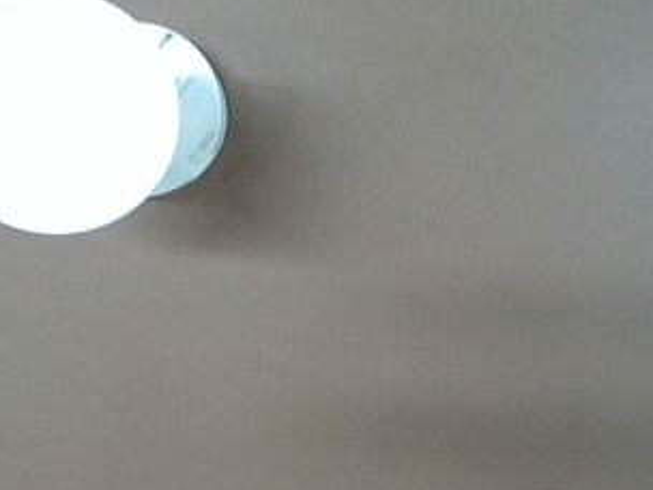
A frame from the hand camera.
the spot at pixel (596, 316) distance from the spot at pixel (473, 441) (centimetres): 13.0
the spot at pixel (233, 329) distance from viewpoint (centimetres): 62.3
the spot at pixel (164, 349) z distance from camera (centimetres): 62.3
lens-to-spot at pixel (508, 65) distance (centimetres): 61.5
the spot at pixel (439, 344) depth (centimetres): 63.0
